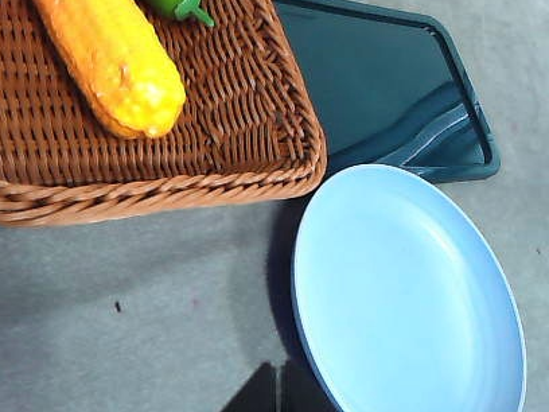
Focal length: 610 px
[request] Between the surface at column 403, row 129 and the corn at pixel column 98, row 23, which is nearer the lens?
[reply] the corn at pixel column 98, row 23
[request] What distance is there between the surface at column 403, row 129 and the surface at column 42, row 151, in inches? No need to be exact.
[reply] 12 in
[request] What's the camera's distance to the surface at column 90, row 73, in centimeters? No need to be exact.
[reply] 30 cm
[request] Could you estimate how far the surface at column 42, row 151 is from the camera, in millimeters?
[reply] 303 mm
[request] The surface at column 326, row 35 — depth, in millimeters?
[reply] 488 mm
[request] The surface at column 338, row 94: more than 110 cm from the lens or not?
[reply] no
